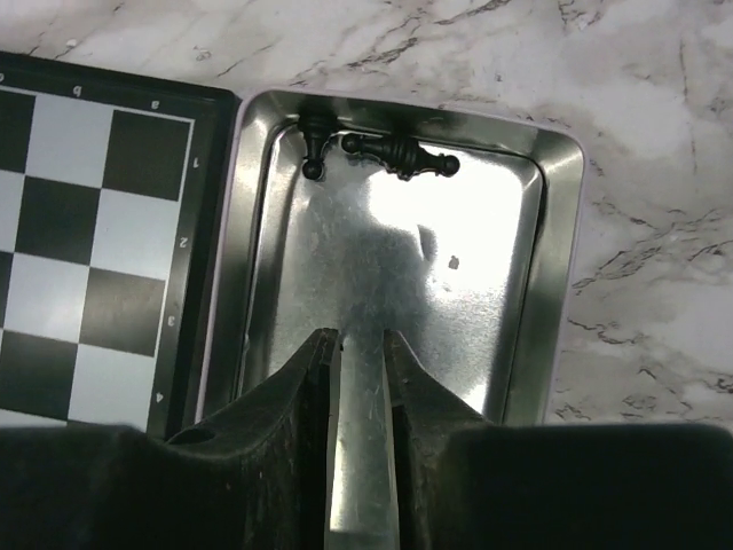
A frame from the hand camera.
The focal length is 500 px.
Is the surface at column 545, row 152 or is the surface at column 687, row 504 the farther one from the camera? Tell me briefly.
I think the surface at column 545, row 152.
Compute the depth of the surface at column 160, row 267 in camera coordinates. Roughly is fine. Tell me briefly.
The depth is 20 cm.
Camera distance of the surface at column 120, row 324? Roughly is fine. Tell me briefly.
Looks like 20 cm.
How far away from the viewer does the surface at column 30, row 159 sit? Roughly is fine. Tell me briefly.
Around 20 cm.
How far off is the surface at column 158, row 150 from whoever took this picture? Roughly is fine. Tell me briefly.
20 cm.
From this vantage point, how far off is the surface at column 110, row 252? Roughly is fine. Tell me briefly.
I'd estimate 20 cm.
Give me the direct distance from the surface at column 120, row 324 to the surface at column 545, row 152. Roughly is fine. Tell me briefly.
About 18 cm apart.
